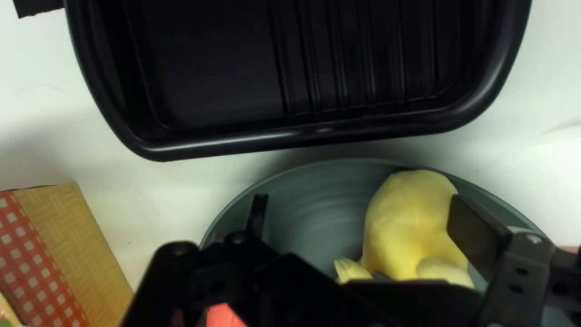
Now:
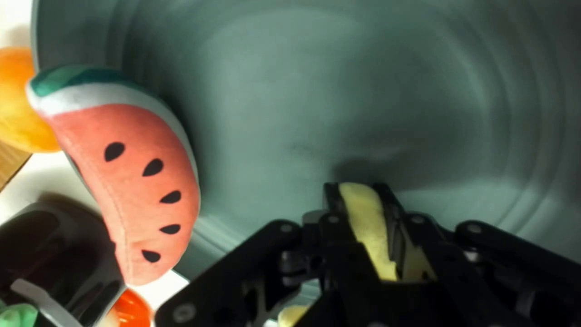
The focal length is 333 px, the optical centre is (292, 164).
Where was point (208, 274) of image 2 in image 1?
on the gripper
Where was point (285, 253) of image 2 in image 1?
on the gripper
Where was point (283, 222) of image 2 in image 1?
on the gripper
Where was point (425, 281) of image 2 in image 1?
on the gripper
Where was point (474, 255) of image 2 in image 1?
on the gripper
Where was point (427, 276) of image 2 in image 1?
on the gripper
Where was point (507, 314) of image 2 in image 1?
on the gripper
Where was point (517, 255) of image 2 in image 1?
on the gripper
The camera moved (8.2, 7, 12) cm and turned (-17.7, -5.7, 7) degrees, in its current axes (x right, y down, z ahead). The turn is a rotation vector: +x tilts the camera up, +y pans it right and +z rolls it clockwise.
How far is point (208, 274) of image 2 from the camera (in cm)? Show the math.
Match in image 1: it moves with the camera, so can't triangulate
Depth ≈ 9.7 cm
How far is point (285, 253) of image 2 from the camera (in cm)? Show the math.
Match in image 1: it moves with the camera, so can't triangulate
Depth ≈ 11.3 cm
